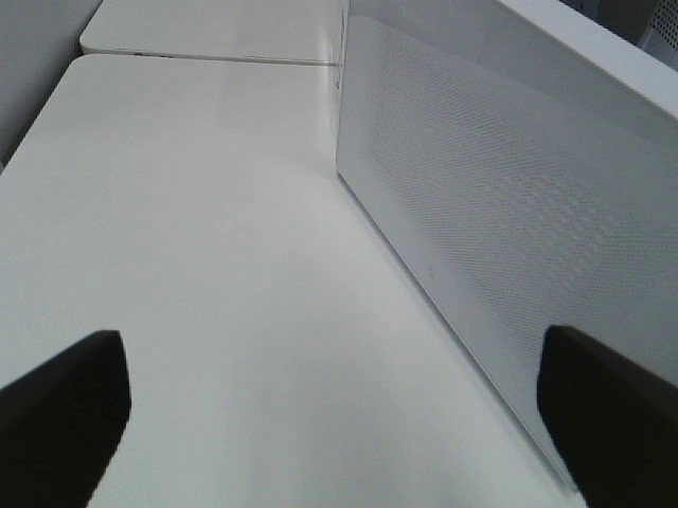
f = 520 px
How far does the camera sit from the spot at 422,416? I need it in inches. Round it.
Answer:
It's about 15 in away.
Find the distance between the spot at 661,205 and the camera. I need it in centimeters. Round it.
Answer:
It's 23 cm away.
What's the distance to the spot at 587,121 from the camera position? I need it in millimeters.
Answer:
It's about 249 mm away.
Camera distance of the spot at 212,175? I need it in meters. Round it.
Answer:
Close to 0.55 m.
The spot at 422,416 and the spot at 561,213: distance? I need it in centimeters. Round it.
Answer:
I'd say 19 cm.
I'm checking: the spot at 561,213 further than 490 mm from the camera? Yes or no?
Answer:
no
